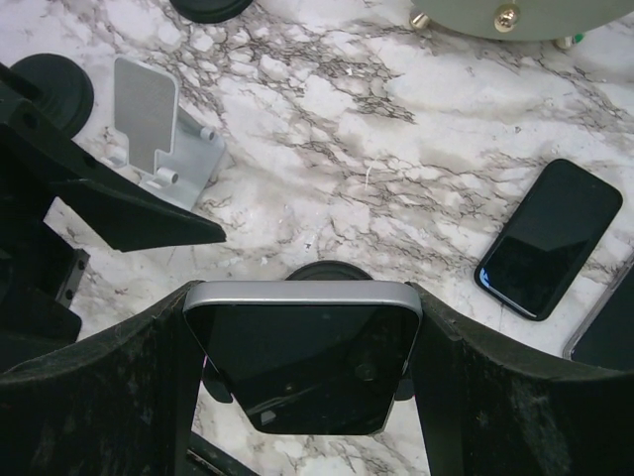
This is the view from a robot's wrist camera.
line length the spot at pixel <440, 256> to the spot at pixel <431, 87> (mm): 179
the spot at pixel <245, 112> depth estimate (mm): 422
the spot at pixel <431, 87> depth (mm): 409
farther from viewpoint the spot at pixel <79, 402> vs the spot at pixel <26, 92>: spot at pixel <26, 92>
camera proximity the spot at pixel <121, 337> vs the spot at pixel <440, 256>: spot at pixel <121, 337>
depth reading for the spot at pixel <114, 444> (mm): 78
range the spot at pixel <245, 112> to the spot at pixel <26, 92> (mm): 238
true distance the spot at pixel <114, 444> to the spot at pixel <79, 402> (mm): 17
